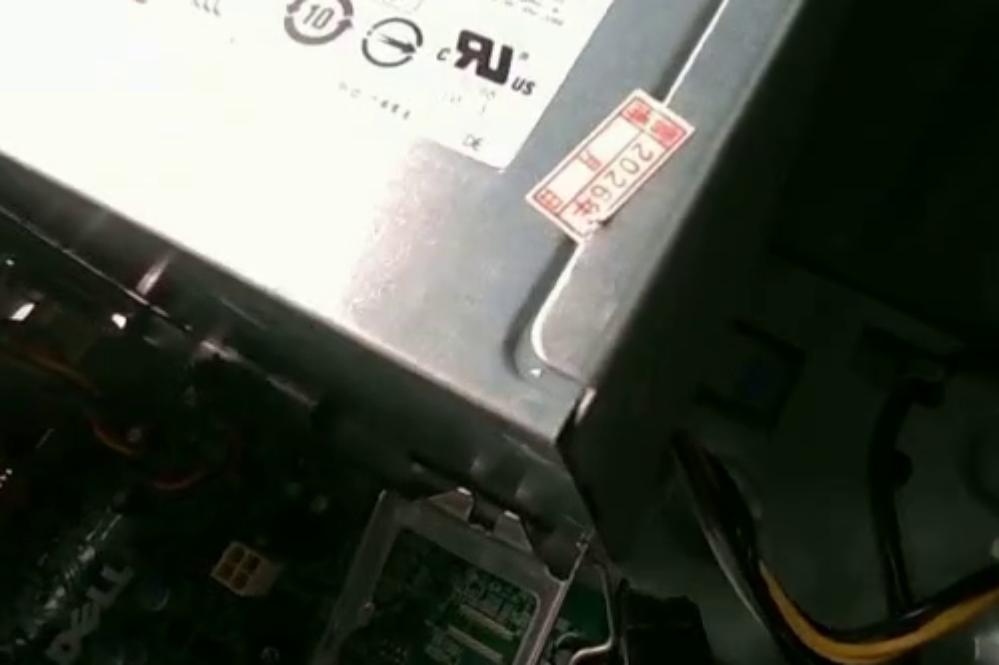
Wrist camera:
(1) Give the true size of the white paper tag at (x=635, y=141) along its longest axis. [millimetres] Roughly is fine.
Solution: 15 millimeters
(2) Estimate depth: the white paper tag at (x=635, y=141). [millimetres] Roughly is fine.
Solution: 70 millimeters
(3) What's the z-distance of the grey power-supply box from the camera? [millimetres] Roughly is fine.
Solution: 74 millimeters
